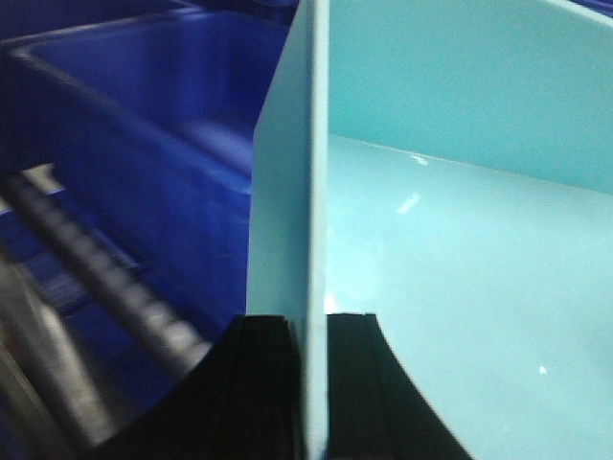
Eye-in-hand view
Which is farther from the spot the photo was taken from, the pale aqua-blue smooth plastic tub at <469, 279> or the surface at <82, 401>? The surface at <82, 401> is the more distant one.
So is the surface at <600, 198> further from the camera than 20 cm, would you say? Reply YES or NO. YES
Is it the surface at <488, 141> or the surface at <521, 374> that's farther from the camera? I'd go with the surface at <488, 141>.
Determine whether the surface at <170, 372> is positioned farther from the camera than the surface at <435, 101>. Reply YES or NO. YES
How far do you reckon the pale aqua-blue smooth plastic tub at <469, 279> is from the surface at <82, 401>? Around 31 cm.
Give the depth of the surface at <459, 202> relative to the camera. 23 cm or so.
